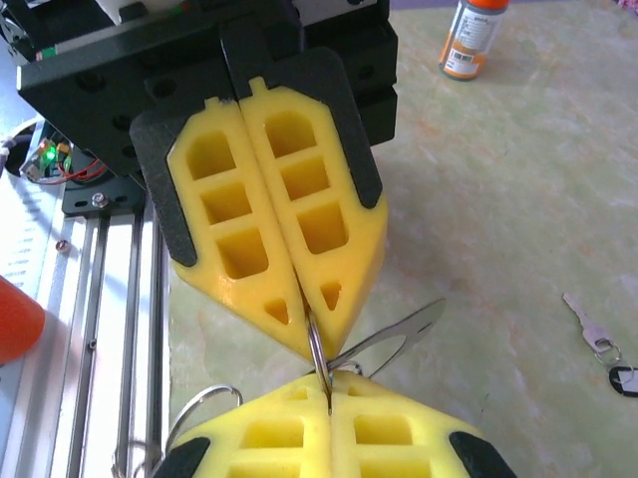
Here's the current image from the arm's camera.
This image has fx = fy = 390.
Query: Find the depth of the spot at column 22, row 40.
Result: 10.8 in
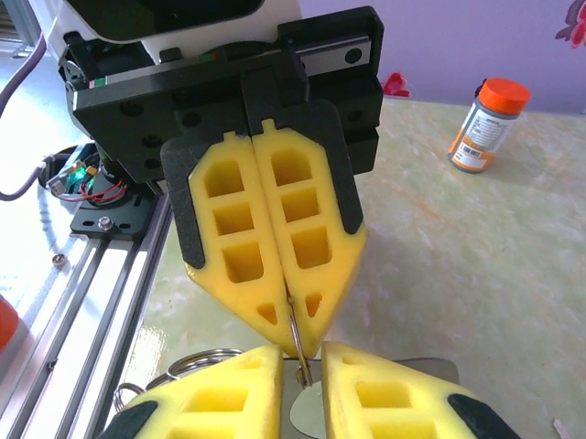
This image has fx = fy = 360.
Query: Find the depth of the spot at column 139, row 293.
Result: 12.3 in
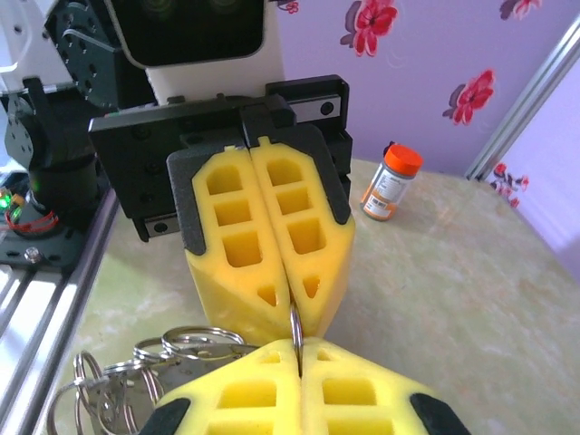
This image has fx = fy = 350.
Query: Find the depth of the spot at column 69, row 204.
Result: 14.7 in
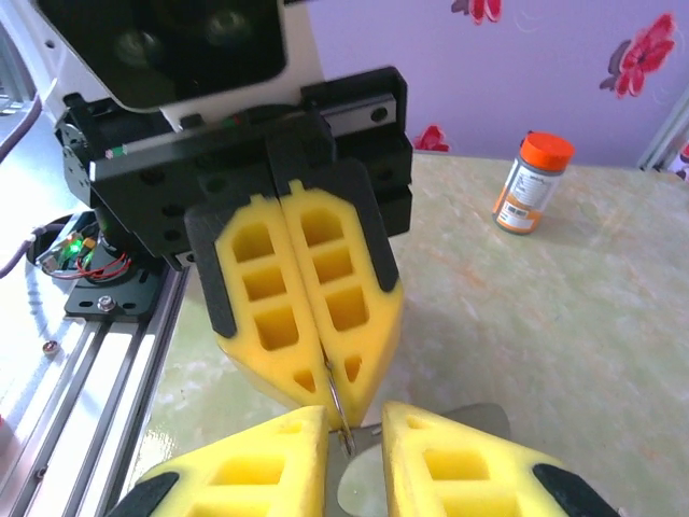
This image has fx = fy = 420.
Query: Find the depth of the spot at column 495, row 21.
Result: 23.1 in
